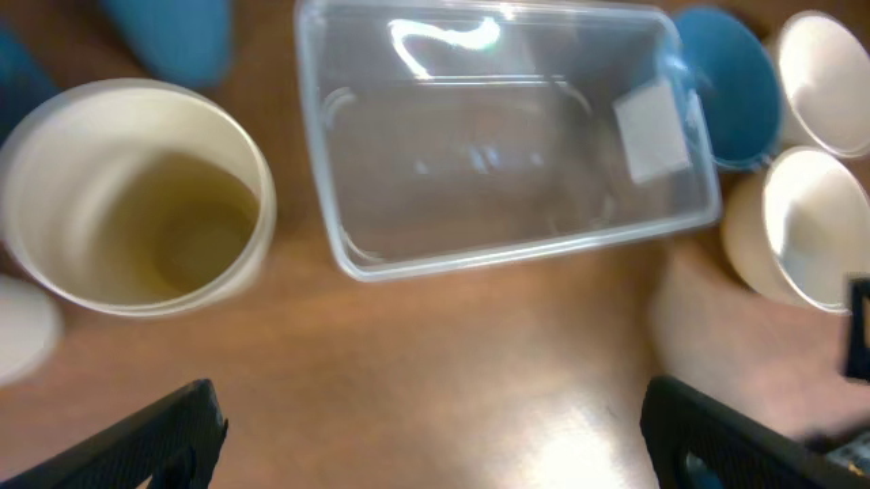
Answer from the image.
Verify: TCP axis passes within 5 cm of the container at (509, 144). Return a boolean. false
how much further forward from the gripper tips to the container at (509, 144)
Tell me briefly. 35.1 cm or so.
